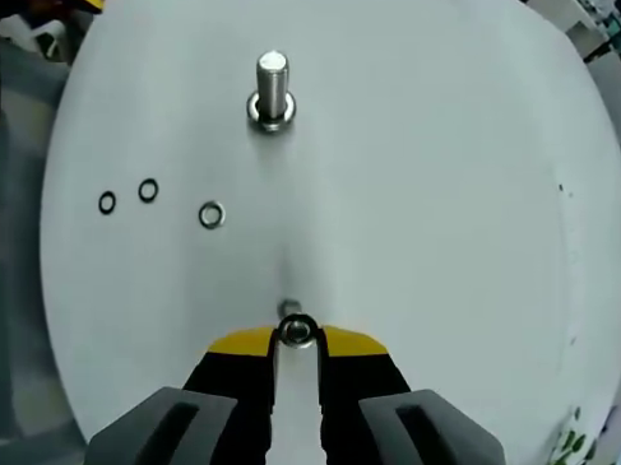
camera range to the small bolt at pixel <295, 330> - 0.125 metres.
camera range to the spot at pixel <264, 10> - 0.207 metres.
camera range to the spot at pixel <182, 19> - 0.194 metres.
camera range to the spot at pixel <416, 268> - 0.196 metres.
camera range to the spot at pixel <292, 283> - 0.183 metres.
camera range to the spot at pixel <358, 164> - 0.199 metres.
